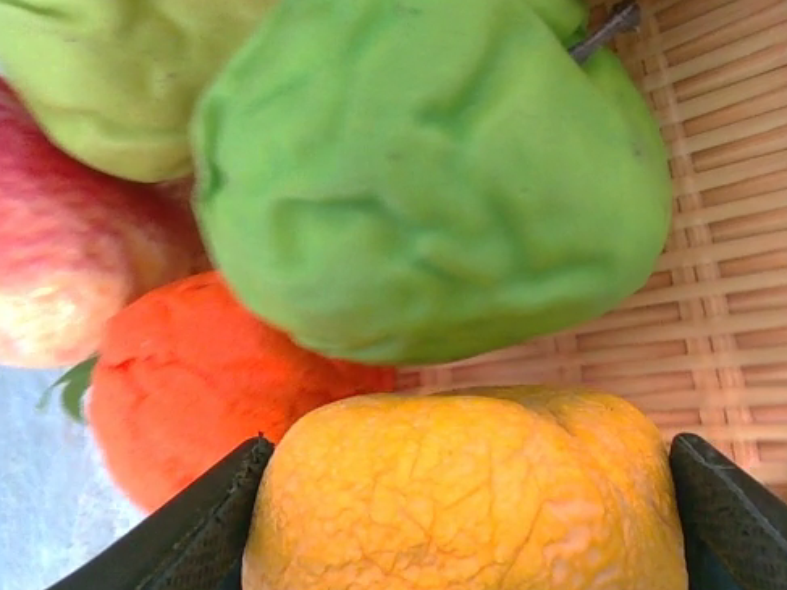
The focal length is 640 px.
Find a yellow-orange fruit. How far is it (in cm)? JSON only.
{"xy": [466, 516], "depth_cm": 7.2}
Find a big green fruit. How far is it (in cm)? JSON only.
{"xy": [425, 136], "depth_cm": 7.5}
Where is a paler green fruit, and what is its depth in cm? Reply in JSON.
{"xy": [94, 7], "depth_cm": 10.8}
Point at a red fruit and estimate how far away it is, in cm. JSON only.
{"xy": [29, 249], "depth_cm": 12.7}
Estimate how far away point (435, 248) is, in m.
0.079
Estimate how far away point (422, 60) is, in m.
0.074
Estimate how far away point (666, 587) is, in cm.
7.7
